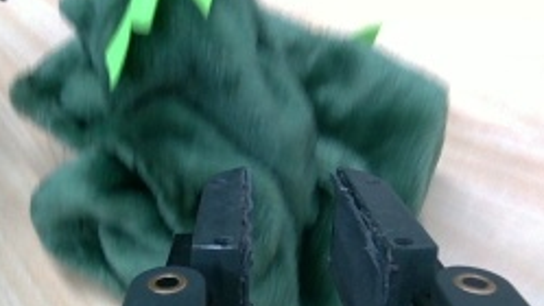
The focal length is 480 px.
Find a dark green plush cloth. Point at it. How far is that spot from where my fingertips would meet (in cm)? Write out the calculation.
Where the fingertips would meet: at (287, 213), depth ≈ 11.2 cm
Dark green plush cloth: at (265, 95), depth ≈ 13.4 cm
Ahead = object depth - fingertip depth = 13.4 - 11.2 = 2.2 cm
Right of the fingertips ≈ -0.4 cm
Down from the fingertips ≈ -3.2 cm
Distance = √(ahead² + right² + down²) = √(2.2² + (-0.4)² + (-3.2)²) = 3.9 cm
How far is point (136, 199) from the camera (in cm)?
15.4
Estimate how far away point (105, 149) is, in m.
0.156
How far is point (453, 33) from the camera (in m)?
0.235
